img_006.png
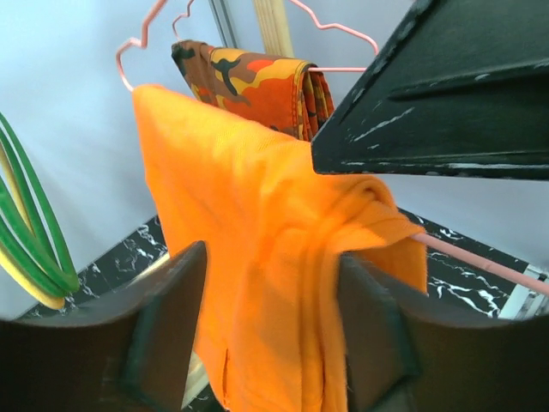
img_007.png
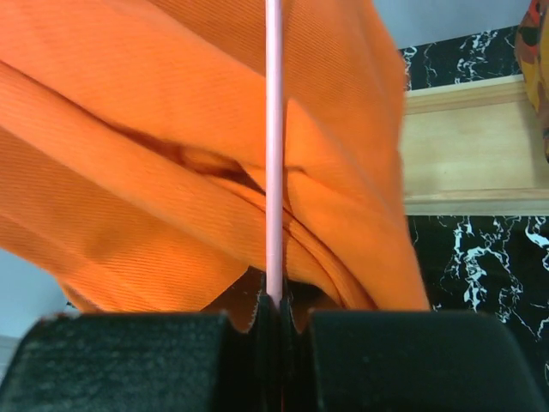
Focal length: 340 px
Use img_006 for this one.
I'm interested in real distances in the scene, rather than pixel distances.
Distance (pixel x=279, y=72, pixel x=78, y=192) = 51.1 cm
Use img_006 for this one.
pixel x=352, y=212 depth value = 13.1 cm
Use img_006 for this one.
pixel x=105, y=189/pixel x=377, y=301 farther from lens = Pixel x=105, y=189
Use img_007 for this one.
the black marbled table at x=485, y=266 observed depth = 47.8 cm
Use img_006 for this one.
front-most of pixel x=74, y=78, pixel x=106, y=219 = Pixel x=74, y=78
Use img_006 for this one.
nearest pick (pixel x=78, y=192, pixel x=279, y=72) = Pixel x=279, y=72
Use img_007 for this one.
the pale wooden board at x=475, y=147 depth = 56.6 cm
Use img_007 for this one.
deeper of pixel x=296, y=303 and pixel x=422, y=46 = Pixel x=422, y=46
